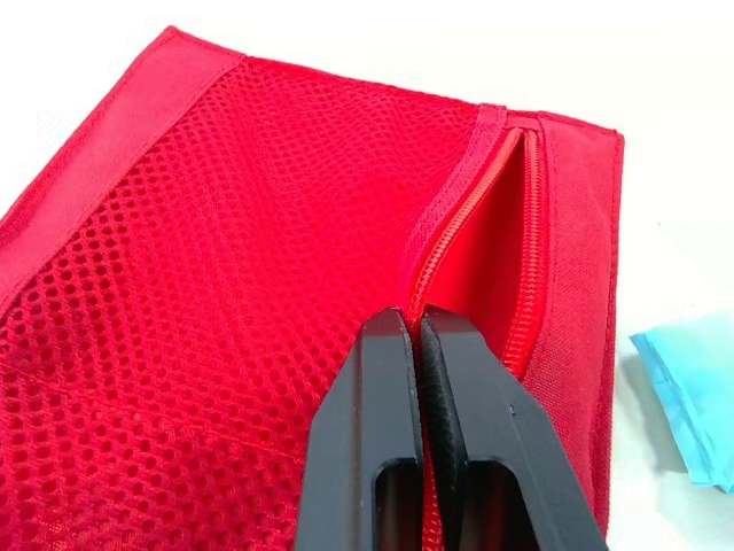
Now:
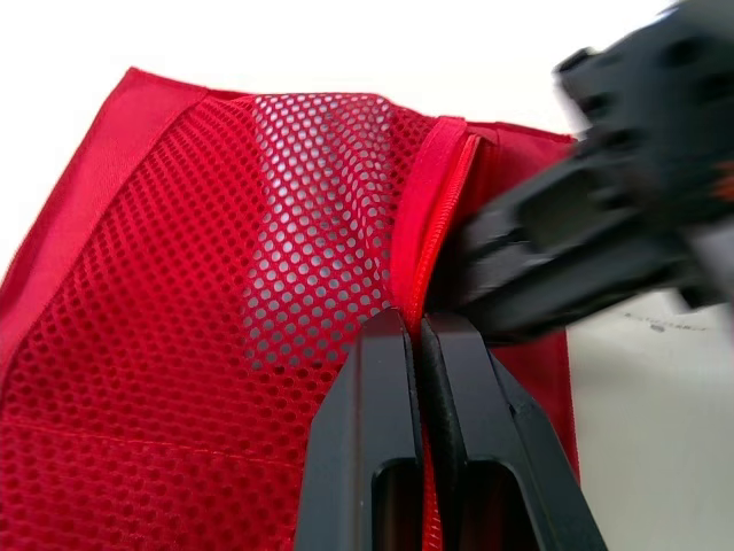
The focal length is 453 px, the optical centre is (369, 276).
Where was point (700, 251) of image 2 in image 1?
out of view
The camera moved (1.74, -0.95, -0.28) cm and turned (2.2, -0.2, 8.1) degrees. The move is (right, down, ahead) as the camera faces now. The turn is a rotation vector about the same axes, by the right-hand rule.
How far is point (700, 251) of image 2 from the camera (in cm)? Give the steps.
Same point in image 1: out of view, so can't triangulate
Depth ≈ 7.8 cm
